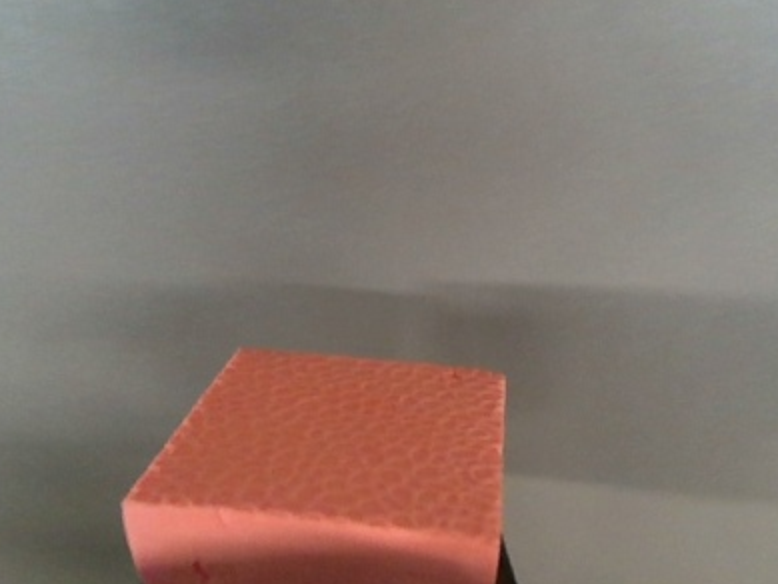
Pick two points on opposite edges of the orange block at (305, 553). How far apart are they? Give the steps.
Actual span ≈ 5.6 cm
Endpoints: (132, 550), (497, 558)
Span in pixels = √((497 − 132)² + (558 − 550)²) = 365 px
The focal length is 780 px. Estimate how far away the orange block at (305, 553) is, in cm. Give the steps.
Depth = focal length × actual span / span in pixels = 780 × 5.6 / 365 = 12.0 cm
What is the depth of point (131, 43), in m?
0.20
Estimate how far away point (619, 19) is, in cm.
17.7
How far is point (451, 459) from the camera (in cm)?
12.9
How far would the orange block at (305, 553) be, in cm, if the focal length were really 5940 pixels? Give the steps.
Depth = focal length × actual span / span in pixels = 5940 × 5.6 / 365 = 91.1 cm
